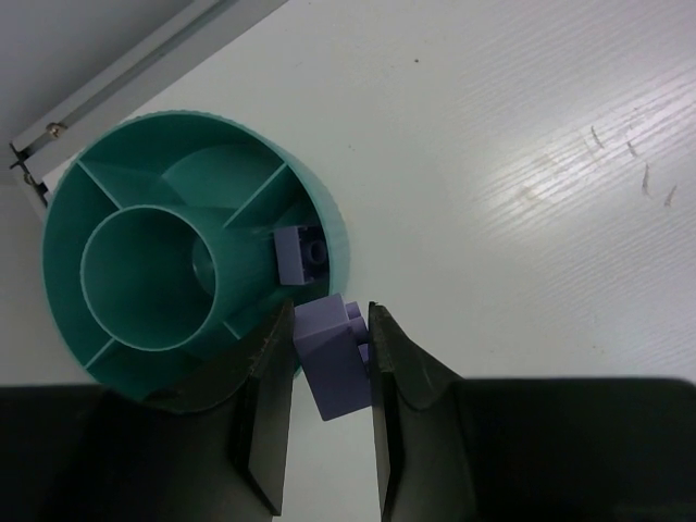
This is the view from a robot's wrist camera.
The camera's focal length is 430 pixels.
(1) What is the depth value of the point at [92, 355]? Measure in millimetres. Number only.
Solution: 217
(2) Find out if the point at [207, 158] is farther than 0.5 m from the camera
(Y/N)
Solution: N
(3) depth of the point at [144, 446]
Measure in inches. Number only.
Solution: 1.7
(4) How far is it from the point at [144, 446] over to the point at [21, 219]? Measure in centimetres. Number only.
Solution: 43.5
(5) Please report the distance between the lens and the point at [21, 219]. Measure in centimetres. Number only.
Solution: 37.6
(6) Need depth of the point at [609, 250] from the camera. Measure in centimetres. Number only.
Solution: 26.1
